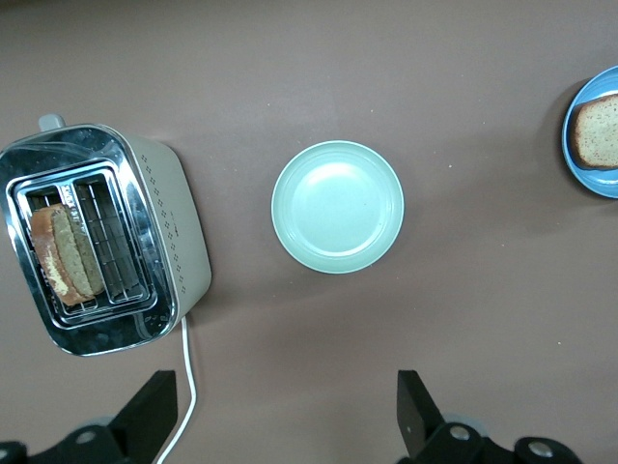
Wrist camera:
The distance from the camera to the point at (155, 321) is 16.4 in.
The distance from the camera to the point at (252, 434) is 24.8 in.
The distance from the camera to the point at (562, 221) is 23.5 in.
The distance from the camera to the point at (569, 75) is 22.4 in.
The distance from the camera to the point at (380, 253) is 22.6 in.
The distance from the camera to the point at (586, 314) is 24.3 in.
